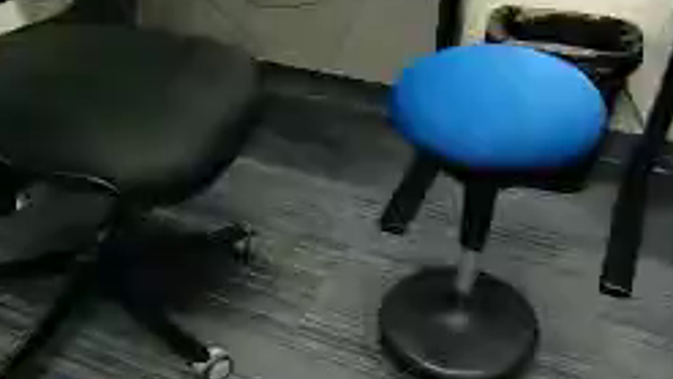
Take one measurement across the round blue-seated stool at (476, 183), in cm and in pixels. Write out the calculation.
Real span ≈ 59.7 cm
Endpoints: (415, 374), (521, 47)
Span in the image = sqrt((521 - 415)^2 + (374 - 47)^2) = 344 px
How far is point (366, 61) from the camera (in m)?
2.06
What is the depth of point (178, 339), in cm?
127.5
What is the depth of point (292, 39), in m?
2.10
